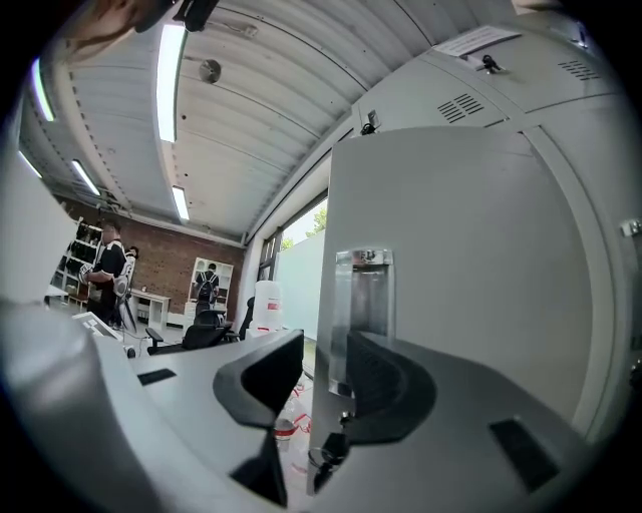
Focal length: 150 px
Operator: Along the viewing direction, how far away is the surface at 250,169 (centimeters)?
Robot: around 191.1 cm
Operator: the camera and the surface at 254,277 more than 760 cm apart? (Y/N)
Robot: N
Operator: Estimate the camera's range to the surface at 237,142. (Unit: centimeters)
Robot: around 145.0 cm
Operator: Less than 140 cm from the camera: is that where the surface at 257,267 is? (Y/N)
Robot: N
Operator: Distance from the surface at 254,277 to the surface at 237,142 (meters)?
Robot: around 2.781 m
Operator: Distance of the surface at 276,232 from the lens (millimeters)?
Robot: around 3138 mm
